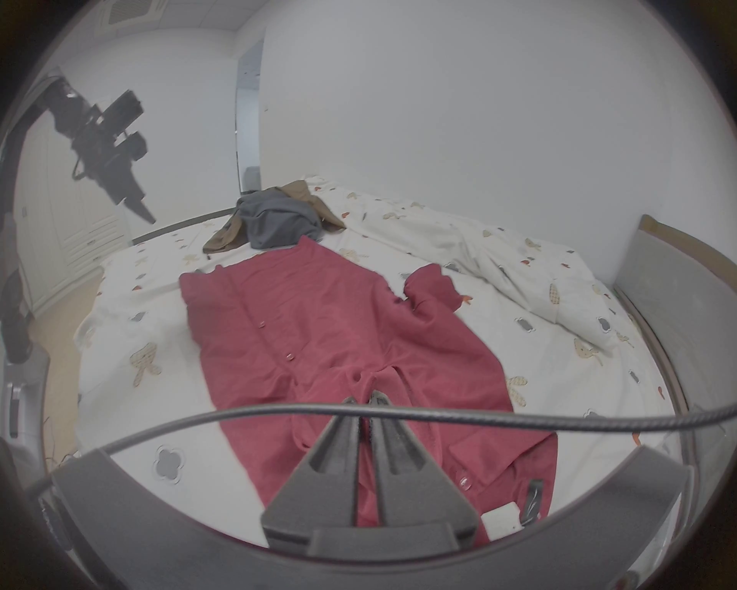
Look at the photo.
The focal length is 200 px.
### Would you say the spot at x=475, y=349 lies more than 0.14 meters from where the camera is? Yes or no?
Yes.

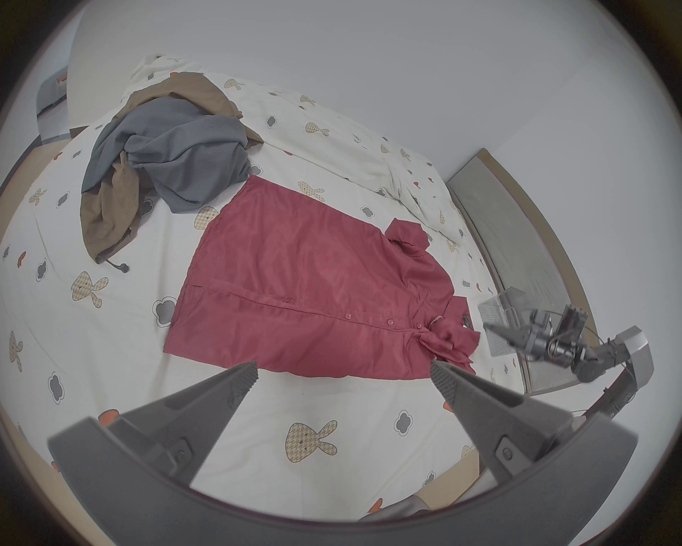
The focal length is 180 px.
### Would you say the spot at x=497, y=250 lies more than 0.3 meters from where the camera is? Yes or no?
Yes.

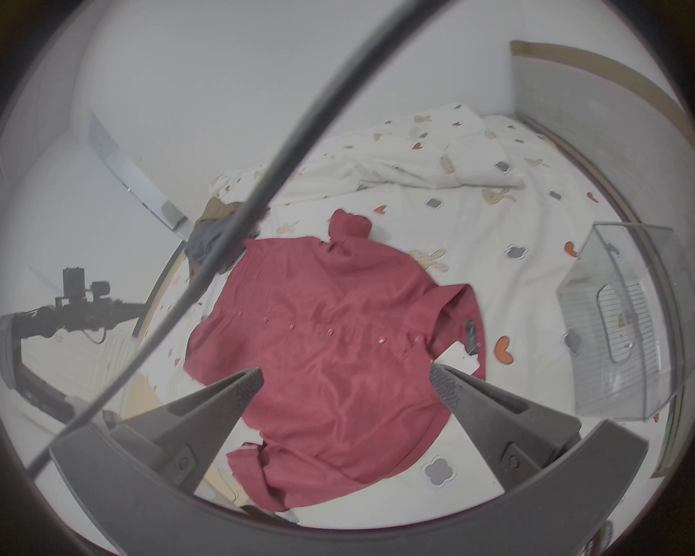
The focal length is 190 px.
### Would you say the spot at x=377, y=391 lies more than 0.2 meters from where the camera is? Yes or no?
Yes.

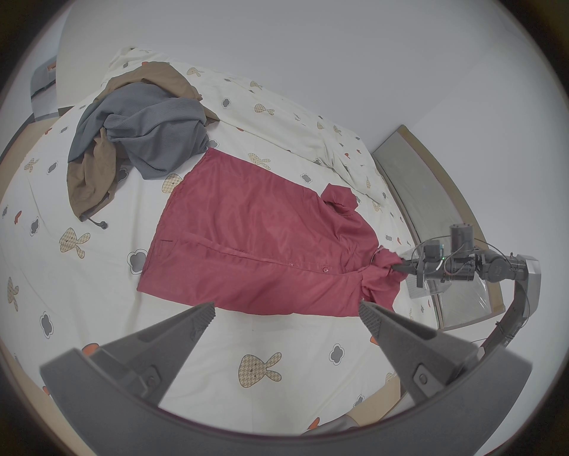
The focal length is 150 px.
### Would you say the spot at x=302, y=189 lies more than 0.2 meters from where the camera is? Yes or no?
Yes.

